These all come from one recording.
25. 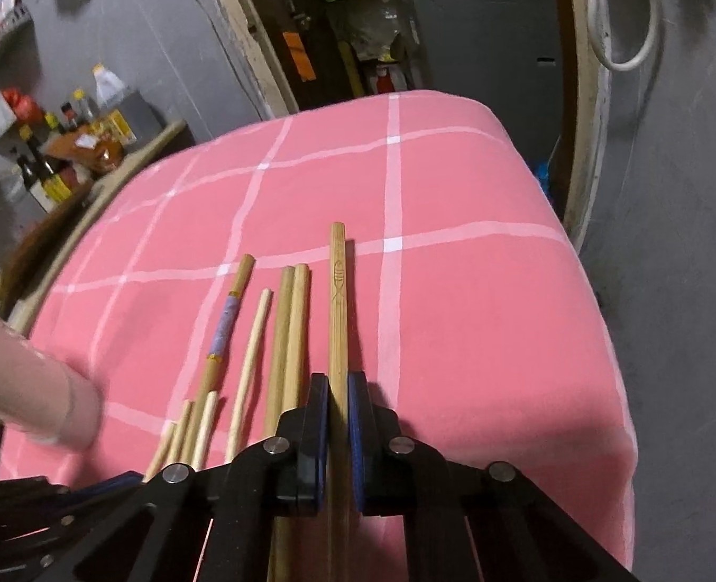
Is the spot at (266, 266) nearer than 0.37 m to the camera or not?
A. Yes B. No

A. Yes

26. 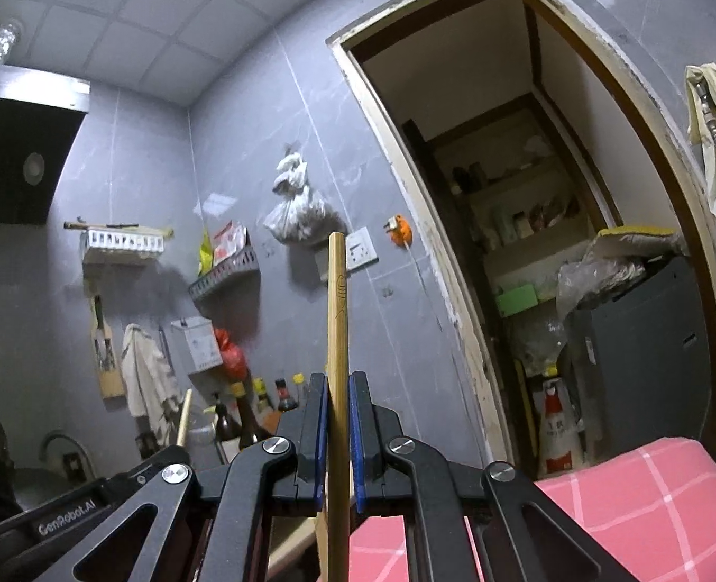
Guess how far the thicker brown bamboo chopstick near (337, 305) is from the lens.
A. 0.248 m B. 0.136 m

B. 0.136 m

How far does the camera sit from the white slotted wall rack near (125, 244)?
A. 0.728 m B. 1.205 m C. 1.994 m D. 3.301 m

A. 0.728 m

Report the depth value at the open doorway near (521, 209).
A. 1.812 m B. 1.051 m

A. 1.812 m

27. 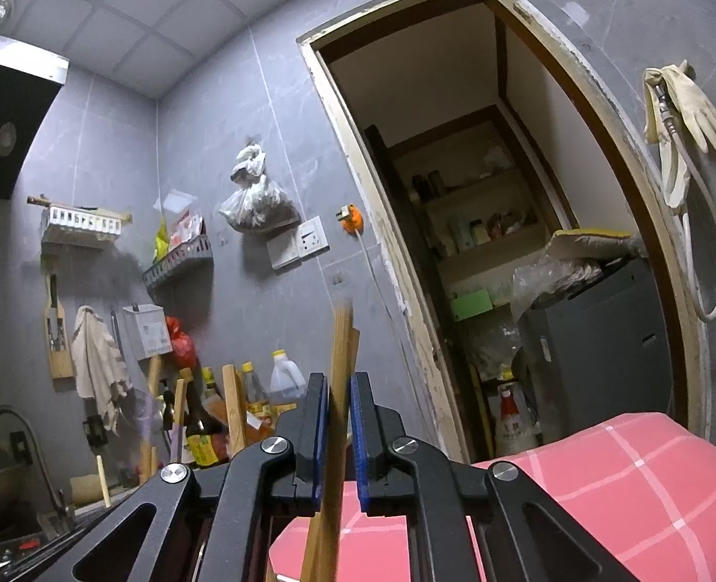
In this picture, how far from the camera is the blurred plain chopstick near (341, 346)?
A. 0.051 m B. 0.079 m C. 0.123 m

C. 0.123 m

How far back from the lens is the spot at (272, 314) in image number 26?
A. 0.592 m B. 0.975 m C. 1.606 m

B. 0.975 m

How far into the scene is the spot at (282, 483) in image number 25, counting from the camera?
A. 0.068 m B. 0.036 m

A. 0.068 m

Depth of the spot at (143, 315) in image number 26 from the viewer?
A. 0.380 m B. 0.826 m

B. 0.826 m

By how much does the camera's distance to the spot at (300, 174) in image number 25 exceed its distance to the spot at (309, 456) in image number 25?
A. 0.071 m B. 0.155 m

B. 0.155 m

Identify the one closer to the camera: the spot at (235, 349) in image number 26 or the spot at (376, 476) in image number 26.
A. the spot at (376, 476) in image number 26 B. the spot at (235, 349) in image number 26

A. the spot at (376, 476) in image number 26

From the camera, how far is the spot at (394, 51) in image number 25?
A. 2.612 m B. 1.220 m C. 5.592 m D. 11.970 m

B. 1.220 m

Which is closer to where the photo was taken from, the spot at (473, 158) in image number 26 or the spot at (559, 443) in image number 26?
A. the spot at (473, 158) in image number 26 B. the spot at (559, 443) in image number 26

B. the spot at (559, 443) in image number 26

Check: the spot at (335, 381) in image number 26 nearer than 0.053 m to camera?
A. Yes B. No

B. No

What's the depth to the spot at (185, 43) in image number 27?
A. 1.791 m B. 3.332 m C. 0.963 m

C. 0.963 m

